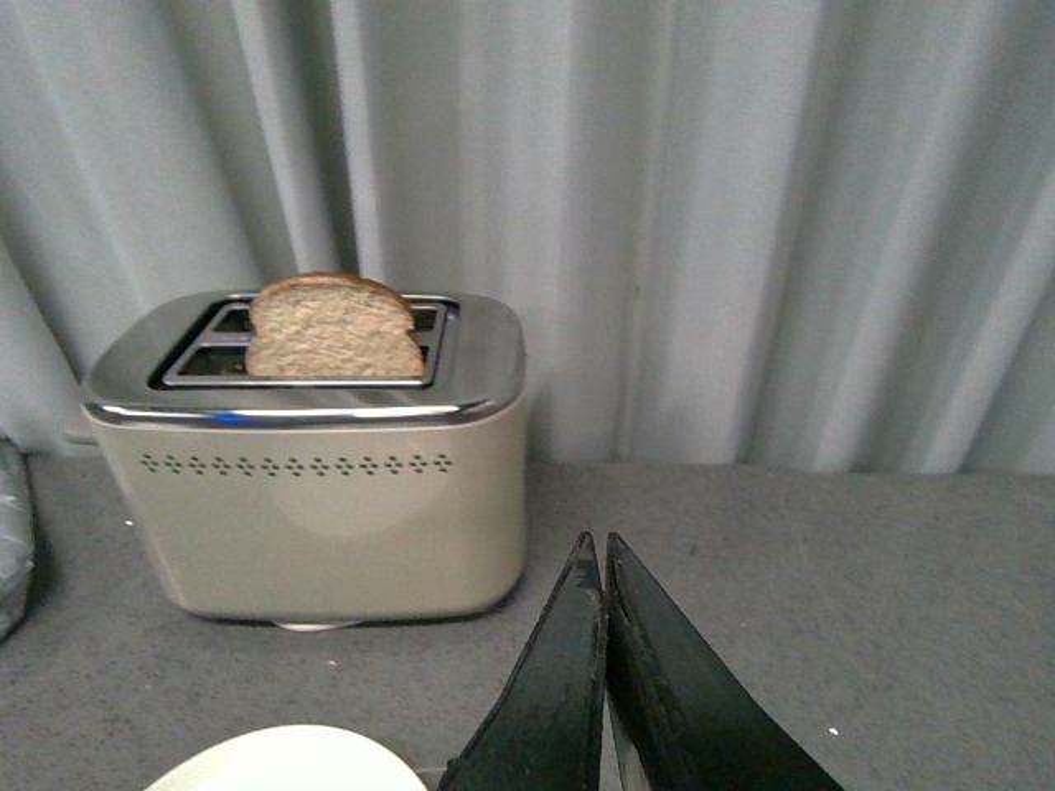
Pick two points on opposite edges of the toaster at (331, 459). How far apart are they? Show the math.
True span ≈ 23.4 cm
Edge pixels: (106, 459), (523, 459)
Span in pixels = 523 - 106 = 417 px
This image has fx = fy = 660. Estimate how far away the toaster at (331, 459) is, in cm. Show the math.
Depth = focal length · true span / span in pixels = 660 · 23.4 / 417 = 37.0 cm
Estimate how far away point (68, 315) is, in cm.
55.8
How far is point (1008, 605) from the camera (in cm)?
46.8
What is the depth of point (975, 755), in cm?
37.4
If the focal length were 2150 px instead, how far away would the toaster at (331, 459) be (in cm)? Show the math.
Depth = focal length · true span / span in pixels = 2150 · 23.4 / 417 = 120.6 cm
